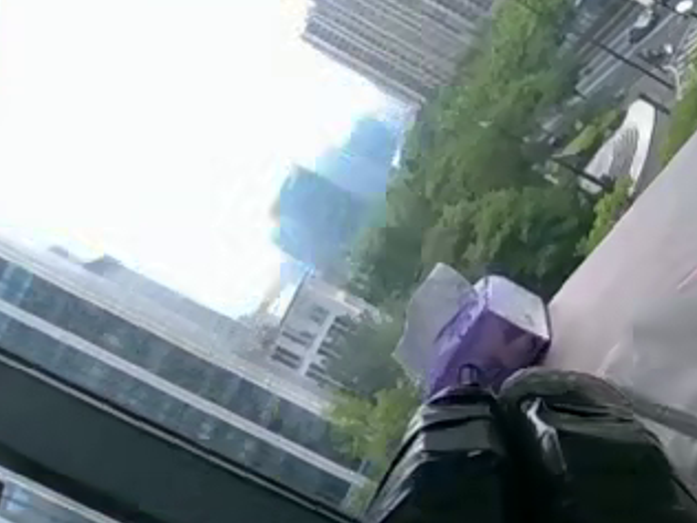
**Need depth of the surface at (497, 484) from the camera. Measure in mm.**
The depth is 69 millimeters.

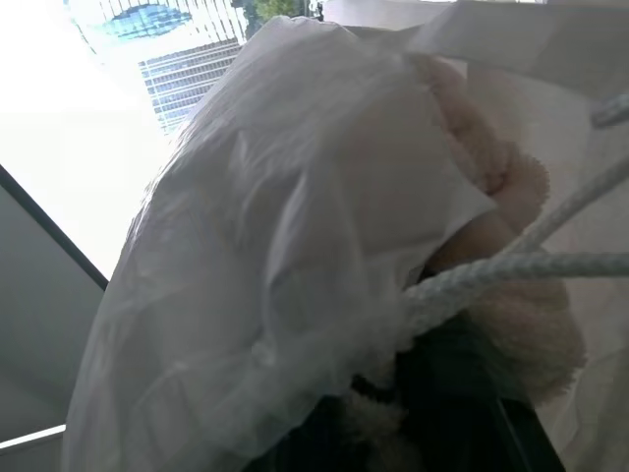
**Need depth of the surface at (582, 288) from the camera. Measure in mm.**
The depth is 151 millimeters.

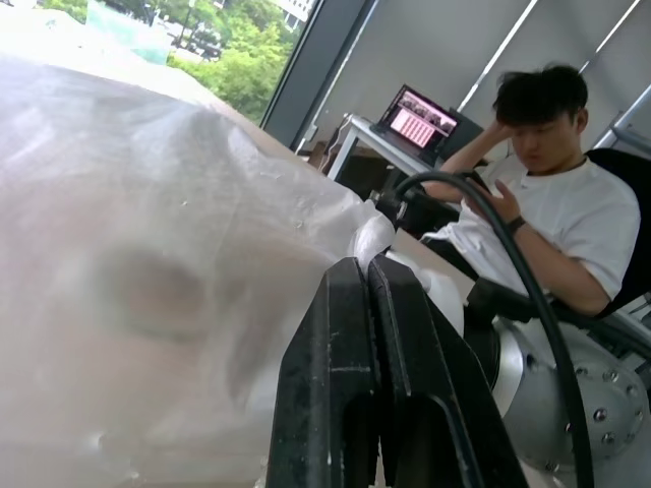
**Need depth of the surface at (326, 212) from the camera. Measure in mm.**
The depth is 109 millimeters.

